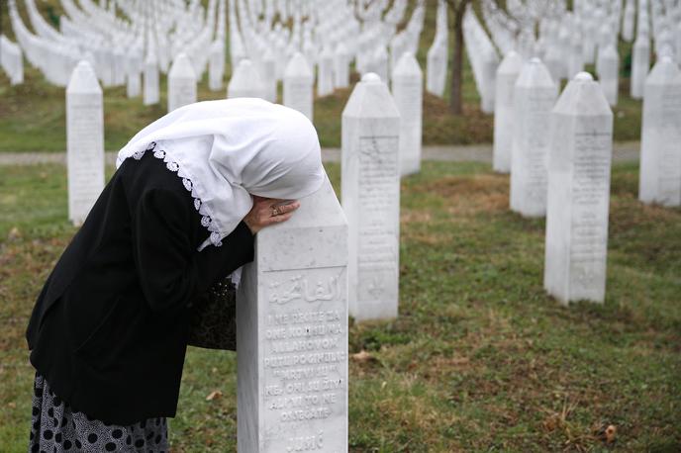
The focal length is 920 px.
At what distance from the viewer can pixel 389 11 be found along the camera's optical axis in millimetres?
33750

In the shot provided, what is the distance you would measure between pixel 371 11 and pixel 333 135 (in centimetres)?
1380

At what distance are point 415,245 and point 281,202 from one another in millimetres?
6282

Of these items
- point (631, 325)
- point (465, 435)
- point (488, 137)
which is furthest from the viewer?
point (488, 137)

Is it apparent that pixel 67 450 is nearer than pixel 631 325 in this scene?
Yes

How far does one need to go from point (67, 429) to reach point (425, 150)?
1432cm

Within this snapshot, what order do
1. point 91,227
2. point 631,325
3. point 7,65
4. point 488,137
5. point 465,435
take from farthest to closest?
point 7,65 > point 488,137 > point 631,325 > point 465,435 > point 91,227

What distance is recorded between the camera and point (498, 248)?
926 centimetres

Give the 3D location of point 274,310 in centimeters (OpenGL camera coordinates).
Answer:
(-23, -29, -315)

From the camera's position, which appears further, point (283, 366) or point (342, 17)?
point (342, 17)

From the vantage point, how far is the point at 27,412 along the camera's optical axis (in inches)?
208

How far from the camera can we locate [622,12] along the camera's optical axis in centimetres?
3341

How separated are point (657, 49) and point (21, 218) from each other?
63.4 ft

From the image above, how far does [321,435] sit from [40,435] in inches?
38.4

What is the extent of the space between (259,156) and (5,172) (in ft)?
39.9

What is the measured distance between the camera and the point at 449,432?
4926mm

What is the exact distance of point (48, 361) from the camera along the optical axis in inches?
121

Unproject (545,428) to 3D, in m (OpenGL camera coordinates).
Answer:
(1.13, -1.11, -5.06)

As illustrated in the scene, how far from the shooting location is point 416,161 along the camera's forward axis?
13.6m

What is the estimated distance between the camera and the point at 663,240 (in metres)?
9.52

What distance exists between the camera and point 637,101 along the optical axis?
21781 millimetres

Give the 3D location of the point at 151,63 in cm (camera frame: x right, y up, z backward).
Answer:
(-398, 344, -1941)
